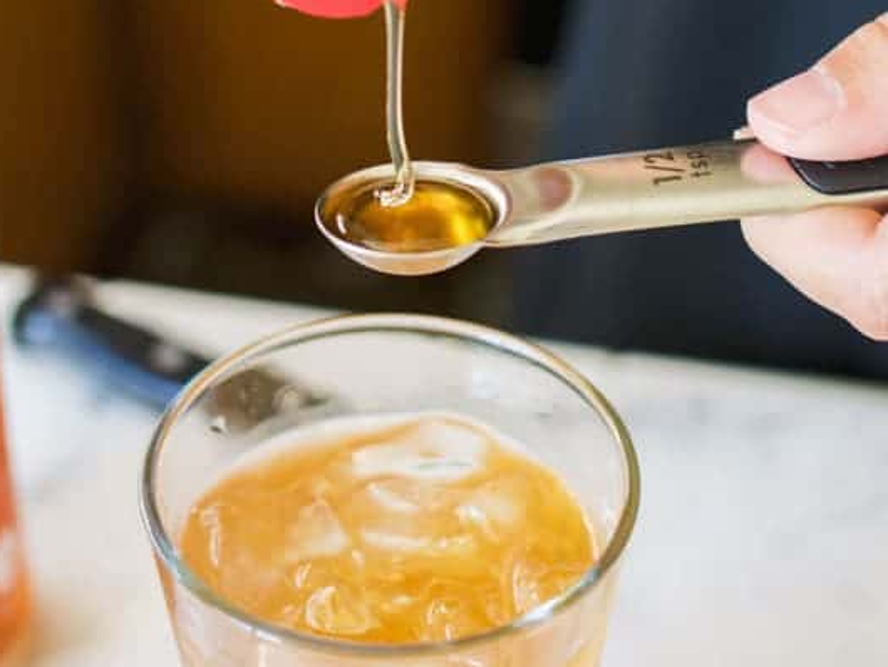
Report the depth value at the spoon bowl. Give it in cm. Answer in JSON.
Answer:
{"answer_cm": 46.4}
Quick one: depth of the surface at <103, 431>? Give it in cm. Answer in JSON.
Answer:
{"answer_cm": 58.3}
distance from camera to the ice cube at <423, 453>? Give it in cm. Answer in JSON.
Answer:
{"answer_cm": 50.9}
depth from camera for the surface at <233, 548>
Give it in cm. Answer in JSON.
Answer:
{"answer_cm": 47.9}
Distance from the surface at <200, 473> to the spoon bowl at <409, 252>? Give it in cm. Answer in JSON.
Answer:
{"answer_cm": 5.8}
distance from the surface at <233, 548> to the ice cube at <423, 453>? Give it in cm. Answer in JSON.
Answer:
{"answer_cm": 4.6}
